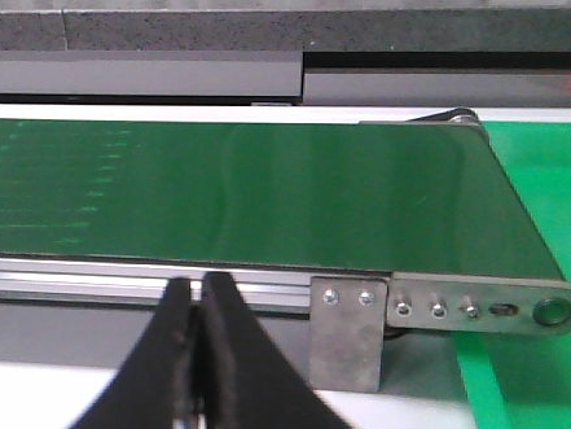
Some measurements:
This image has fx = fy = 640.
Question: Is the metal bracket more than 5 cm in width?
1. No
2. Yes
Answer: 1.

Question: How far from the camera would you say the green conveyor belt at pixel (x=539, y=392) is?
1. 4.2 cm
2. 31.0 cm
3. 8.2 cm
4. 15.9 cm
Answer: 2.

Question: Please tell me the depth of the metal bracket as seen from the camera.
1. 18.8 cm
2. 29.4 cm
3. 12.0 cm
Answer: 2.

